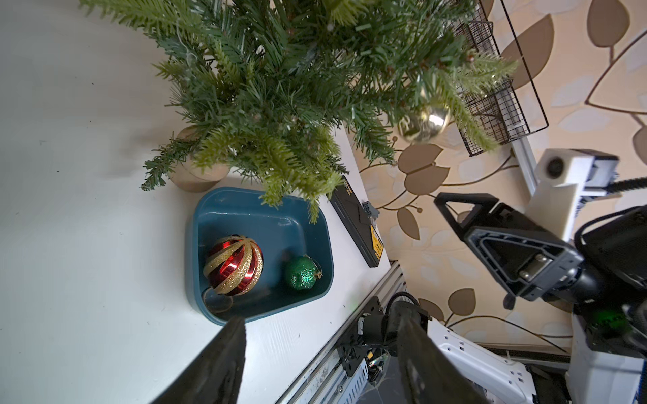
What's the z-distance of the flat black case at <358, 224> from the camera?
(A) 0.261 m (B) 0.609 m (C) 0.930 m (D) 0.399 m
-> B
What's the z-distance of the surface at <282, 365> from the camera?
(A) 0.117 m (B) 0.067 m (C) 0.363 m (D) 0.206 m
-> C
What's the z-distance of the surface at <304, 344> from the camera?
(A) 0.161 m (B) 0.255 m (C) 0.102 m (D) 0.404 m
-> D
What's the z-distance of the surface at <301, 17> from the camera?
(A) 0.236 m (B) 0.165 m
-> B
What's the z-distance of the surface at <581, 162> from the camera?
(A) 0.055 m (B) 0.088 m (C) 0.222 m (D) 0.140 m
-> C
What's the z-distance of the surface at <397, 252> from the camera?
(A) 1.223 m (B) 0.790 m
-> B
